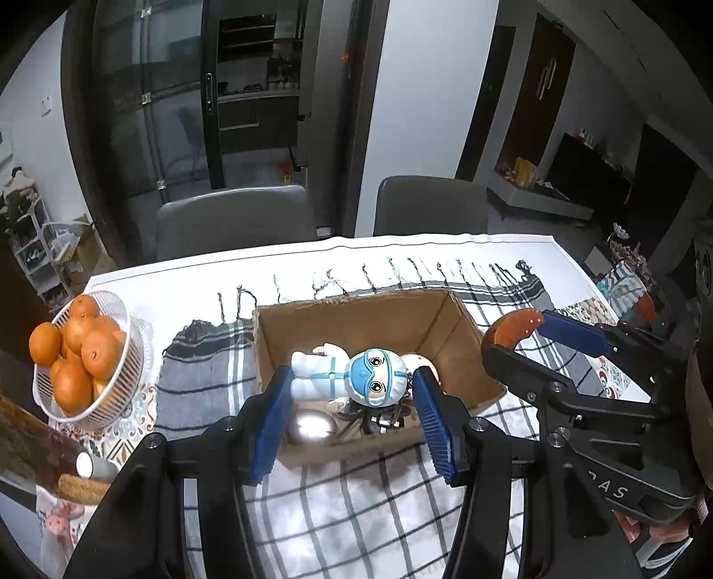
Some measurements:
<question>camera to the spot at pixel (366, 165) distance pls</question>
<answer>approximately 1302 mm</answer>
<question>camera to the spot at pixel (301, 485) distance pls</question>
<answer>approximately 283 mm</answer>
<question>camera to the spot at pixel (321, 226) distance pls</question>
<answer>approximately 1816 mm</answer>
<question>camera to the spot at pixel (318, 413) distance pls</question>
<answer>approximately 311 mm</answer>
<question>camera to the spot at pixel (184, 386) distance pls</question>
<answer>approximately 338 mm</answer>
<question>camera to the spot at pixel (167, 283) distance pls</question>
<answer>approximately 467 mm</answer>
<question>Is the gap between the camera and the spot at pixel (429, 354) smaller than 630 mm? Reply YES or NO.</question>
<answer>YES</answer>
